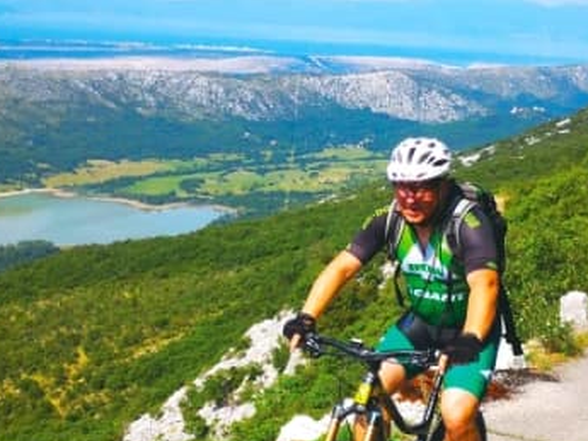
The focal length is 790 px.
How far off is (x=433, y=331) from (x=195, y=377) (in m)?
49.7

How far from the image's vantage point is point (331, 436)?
424cm

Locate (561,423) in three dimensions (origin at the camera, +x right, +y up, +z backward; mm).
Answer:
(2935, -2224, -8194)

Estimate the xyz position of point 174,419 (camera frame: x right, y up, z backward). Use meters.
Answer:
(-6.96, -11.88, -46.49)

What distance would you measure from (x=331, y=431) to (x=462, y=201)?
1.61 m

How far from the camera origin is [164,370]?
200 ft

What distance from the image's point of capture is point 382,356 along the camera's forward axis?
4.38m

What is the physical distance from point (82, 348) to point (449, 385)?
7043cm

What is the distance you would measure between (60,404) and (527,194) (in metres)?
41.3

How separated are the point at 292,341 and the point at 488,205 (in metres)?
1.50

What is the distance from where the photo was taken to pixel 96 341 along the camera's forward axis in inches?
2849

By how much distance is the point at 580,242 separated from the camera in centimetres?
1812

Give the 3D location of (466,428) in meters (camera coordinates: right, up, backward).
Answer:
(1.03, -1.24, -4.51)

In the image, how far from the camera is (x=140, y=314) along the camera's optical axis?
79265 mm

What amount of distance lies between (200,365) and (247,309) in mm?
11435

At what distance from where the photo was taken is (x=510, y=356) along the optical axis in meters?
10.1

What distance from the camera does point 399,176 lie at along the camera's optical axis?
15.3 ft

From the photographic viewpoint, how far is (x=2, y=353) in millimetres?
73737
